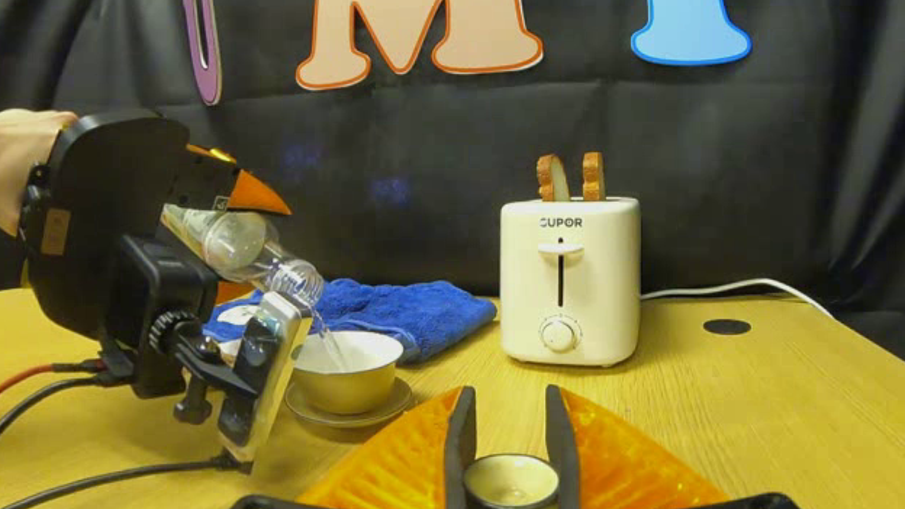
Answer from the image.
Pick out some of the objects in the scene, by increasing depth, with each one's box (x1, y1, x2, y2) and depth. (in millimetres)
- white bowl: [293, 331, 403, 415]; 272 mm
- white toaster: [499, 197, 641, 367]; 397 mm
- blue towel: [206, 278, 495, 365]; 452 mm

